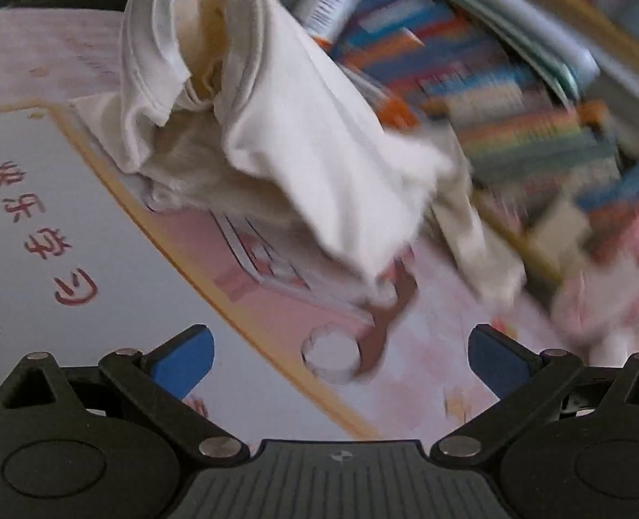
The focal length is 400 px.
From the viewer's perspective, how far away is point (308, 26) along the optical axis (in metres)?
0.526

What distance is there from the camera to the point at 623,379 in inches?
2.63

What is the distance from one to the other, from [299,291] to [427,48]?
1.431 ft

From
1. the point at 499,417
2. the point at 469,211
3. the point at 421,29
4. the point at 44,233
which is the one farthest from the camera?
the point at 421,29

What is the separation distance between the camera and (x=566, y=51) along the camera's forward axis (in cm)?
34.7

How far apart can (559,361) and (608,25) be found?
460mm

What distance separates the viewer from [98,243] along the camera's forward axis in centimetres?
22.2

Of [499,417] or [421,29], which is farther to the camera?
[421,29]

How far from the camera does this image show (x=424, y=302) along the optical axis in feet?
1.119

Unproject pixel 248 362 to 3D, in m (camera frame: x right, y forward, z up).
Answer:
(-0.039, 0.220, -0.057)

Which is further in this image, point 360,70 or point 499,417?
point 360,70

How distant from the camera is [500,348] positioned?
106 millimetres

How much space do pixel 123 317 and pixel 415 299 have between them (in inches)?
9.11

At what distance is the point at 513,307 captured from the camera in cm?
41.5

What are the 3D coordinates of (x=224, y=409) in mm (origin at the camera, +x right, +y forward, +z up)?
(-48, 190, -75)

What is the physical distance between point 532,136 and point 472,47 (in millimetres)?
150

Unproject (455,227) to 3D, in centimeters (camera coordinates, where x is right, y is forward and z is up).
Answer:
(13.7, 39.6, 3.1)

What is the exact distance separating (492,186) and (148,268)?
0.465 meters

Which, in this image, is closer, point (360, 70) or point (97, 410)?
point (97, 410)

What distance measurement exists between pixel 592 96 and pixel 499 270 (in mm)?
324

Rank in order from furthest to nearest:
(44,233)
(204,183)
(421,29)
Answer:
1. (421,29)
2. (204,183)
3. (44,233)

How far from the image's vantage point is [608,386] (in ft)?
0.238

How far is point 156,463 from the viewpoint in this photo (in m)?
0.054
